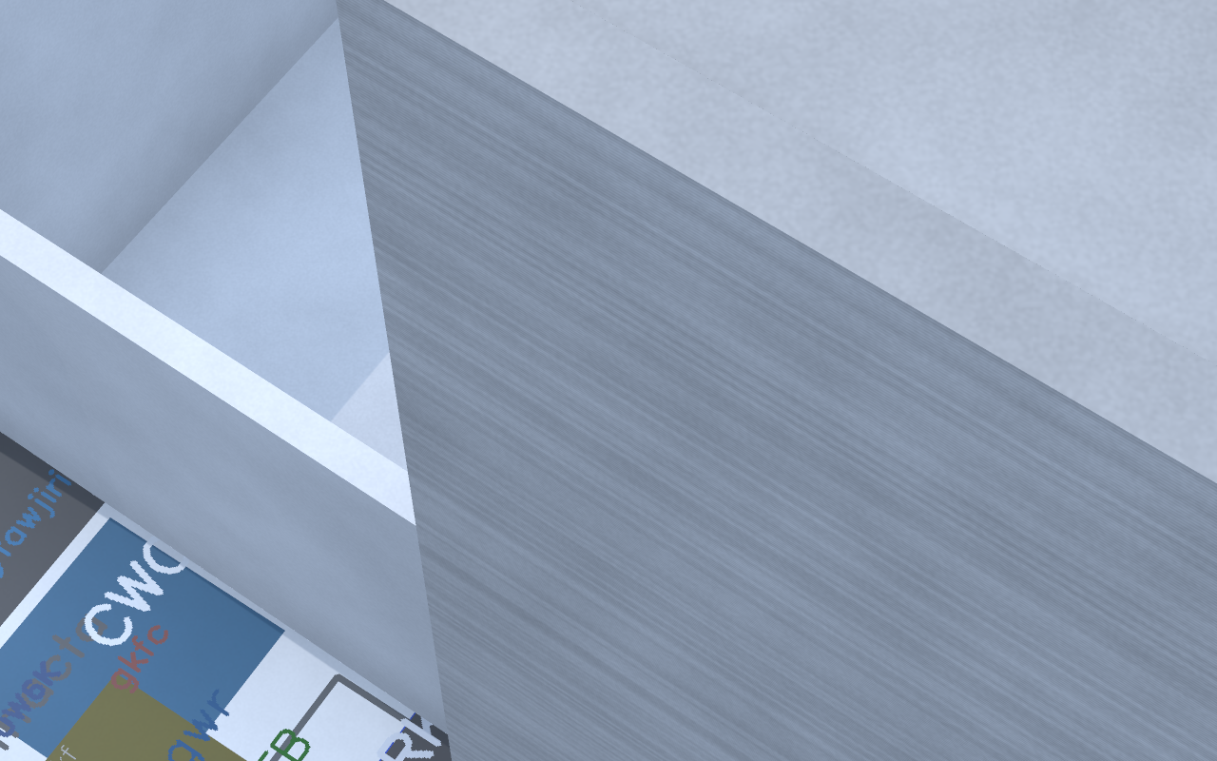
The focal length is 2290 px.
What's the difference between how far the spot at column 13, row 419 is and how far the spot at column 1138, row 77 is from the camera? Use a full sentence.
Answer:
The extra depth of the spot at column 13, row 419 over the spot at column 1138, row 77 is 31.1 cm.
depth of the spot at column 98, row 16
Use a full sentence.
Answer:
Looking through the camera, the spot at column 98, row 16 is about 51.4 cm away.
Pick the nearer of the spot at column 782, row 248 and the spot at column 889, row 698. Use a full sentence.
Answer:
The nearer to the camera, of the spot at column 782, row 248 and the spot at column 889, row 698, is the spot at column 782, row 248.
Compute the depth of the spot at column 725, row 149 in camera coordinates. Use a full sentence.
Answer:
The camera sees the spot at column 725, row 149 at a depth of 22.7 cm.
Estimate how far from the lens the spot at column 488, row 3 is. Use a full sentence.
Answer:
The spot at column 488, row 3 has a depth from the camera of 23.5 cm.
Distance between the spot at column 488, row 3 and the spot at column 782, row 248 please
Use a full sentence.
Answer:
The estimated distance from the spot at column 782, row 248 to the spot at column 488, row 3 is 4.0 cm.
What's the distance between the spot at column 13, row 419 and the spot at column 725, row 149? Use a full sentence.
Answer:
distance from the spot at column 13, row 419 to the spot at column 725, row 149 is roughly 35.2 cm
